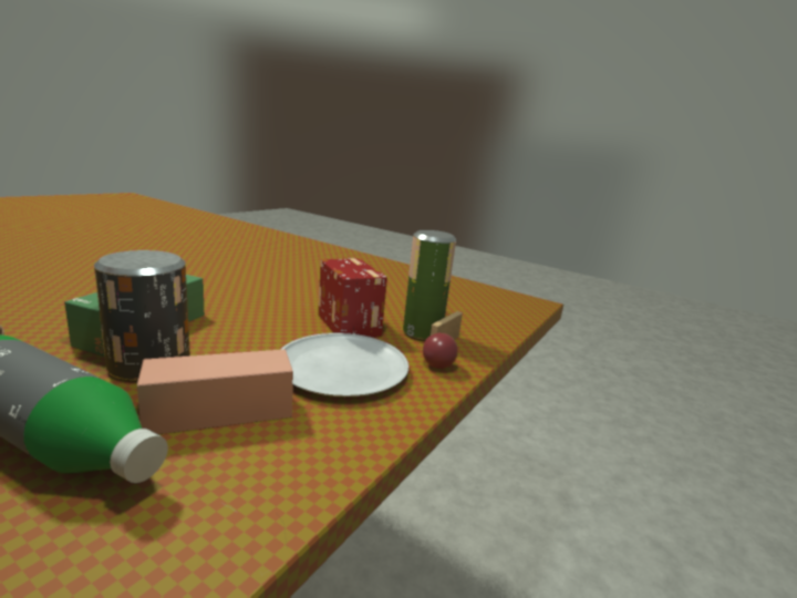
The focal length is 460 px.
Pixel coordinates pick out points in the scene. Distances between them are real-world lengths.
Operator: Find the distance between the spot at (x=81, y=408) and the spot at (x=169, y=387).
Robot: about 0.06m
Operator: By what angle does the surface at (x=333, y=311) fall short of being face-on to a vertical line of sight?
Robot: about 90°
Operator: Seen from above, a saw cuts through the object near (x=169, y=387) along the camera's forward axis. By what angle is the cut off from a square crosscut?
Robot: about 22°
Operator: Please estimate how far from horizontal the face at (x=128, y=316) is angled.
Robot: about 90°
